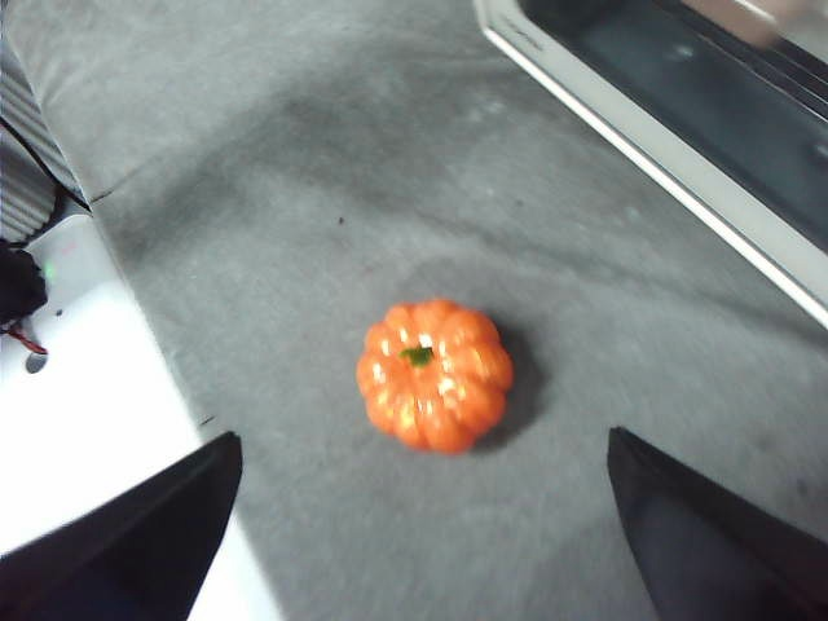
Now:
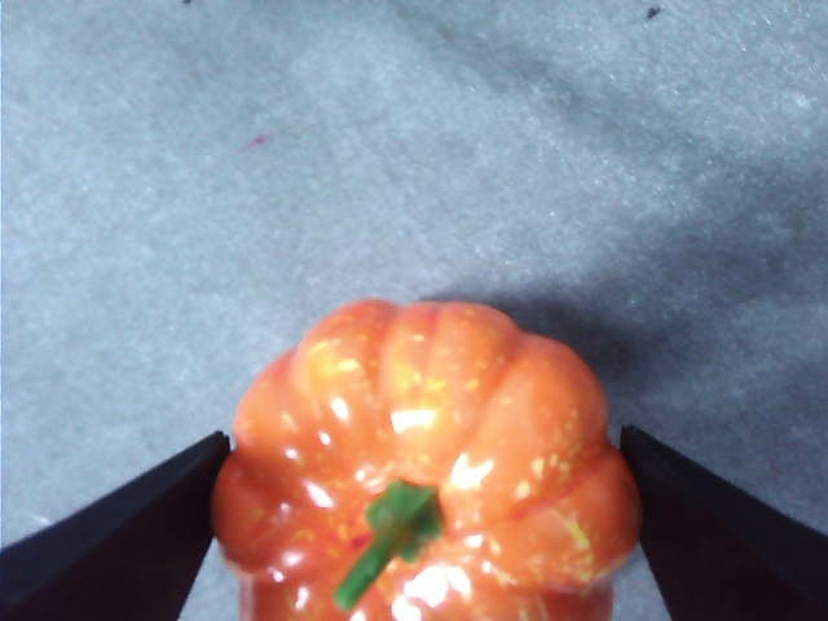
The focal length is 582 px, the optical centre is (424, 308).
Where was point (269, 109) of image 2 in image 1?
[372, 257]
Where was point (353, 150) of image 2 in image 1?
[405, 268]
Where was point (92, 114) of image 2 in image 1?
[303, 268]
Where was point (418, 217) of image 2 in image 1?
[432, 289]
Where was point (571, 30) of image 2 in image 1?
[487, 214]
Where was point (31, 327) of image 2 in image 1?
[277, 353]
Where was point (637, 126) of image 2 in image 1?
[516, 244]
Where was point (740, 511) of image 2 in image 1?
on the gripper
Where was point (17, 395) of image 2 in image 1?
[270, 381]
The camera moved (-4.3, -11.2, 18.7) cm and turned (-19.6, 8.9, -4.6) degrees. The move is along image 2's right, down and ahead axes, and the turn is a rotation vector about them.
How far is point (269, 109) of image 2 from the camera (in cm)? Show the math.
Match in image 1: (372, 257)
Lens distortion: small
Corrected for the turn = (372, 257) rotated by (19.6, -8.9, 4.6) degrees = (282, 28)
Disparity in y = 28 − 109 = -81 px
Pixels from centre = 28 − 308 = -280 px
Depth = (focal length × move down − pixels from centre × move ahead) / disparity = (582 × (-11.2) − (-280) × 18.7) / (-81) = (-6518.4 − (-5236)) / (-81) = -1282.4 / (-81) = 15.8 cm
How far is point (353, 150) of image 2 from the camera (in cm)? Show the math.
Match in image 1: (405, 268)
Lens distortion: small
Corrected for the turn = (405, 268) rotated by (19.6, -8.9, 4.6) degrees = (319, 46)
Disparity in y = 46 − 150 = -104 px
Pixels from centre = 46 − 308 = -262 px
Depth = (focal length × move down − pixels from centre × move ahead) / disparity = (582 × (-11.2) − (-262) × 18.7) / (-104) = (-6518.4 − (-4899.4)) / (-104) = -1619 / (-104) = 15.6 cm
